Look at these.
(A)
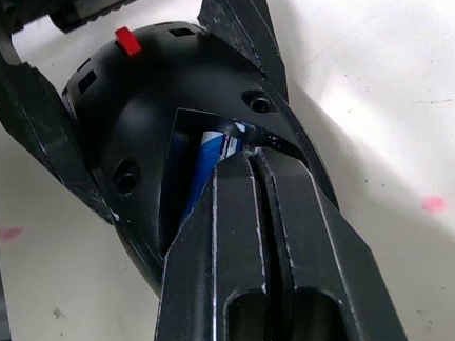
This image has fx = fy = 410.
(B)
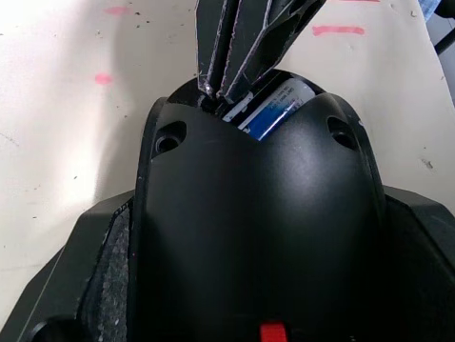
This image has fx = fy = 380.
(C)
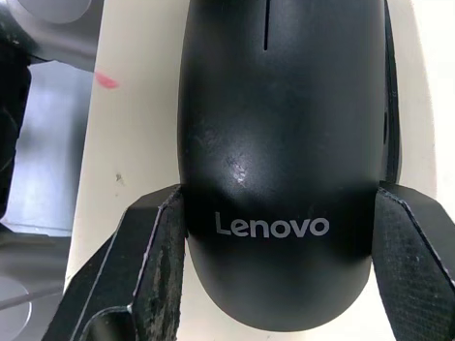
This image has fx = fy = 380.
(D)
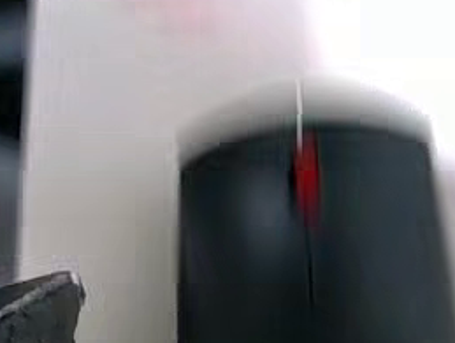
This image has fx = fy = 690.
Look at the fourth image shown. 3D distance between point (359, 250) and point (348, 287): 0.8 centimetres
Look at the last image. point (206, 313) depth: 13.8 centimetres
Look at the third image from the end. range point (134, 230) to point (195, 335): 2.6 centimetres
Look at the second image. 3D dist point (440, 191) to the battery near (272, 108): 6.6 centimetres
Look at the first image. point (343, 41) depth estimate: 14.4 centimetres
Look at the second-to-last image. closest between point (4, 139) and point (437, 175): point (437, 175)
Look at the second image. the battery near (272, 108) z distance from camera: 9.1 centimetres
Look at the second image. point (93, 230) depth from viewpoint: 7.1 centimetres
